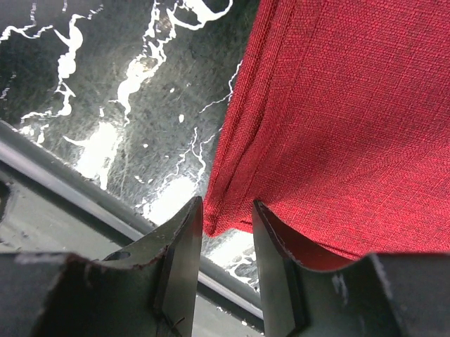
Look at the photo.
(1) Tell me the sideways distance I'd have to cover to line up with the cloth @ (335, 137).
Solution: 2.0 inches to the right, more or less.
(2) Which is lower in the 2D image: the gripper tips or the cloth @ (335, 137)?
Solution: In the 2D image, the gripper tips appear lower than the cloth @ (335, 137).
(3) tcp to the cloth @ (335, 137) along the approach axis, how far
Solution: Looks like 0.5 inches.
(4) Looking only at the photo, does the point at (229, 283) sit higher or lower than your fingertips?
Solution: The point at (229, 283) is lower in the photo.
